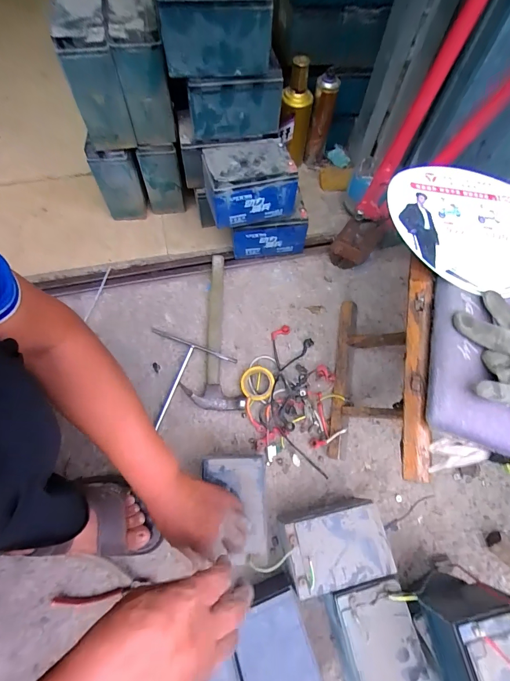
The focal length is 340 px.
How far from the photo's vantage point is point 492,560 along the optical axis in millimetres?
585

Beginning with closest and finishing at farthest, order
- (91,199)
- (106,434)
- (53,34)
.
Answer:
(106,434)
(53,34)
(91,199)

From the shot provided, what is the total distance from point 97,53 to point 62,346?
0.438 metres

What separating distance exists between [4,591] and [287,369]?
58.5 centimetres

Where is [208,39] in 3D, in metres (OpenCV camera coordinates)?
(-0.065, -0.416, 0.466)

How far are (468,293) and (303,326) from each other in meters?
0.339

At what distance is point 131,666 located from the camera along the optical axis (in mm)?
262

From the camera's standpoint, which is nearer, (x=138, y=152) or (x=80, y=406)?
(x=80, y=406)

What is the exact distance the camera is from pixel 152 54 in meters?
0.501

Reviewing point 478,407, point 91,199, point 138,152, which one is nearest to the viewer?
point 478,407

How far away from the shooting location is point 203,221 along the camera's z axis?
0.753 metres

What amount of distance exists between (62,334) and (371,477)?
57.1 centimetres

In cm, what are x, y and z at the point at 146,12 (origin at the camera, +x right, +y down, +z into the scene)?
(-16.1, -48.8, 50.2)

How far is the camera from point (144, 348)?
2.171 ft

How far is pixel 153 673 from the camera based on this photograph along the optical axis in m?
0.261

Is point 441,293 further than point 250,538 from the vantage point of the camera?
No

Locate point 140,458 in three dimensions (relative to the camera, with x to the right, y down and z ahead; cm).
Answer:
(-14.5, 14.9, 42.6)

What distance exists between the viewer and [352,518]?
1.688 ft

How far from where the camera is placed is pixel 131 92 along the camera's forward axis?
53.3cm

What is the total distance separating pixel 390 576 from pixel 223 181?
2.155ft

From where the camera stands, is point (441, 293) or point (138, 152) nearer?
point (441, 293)

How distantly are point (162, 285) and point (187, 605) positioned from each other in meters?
0.556

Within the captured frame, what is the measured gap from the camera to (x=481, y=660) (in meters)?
0.368
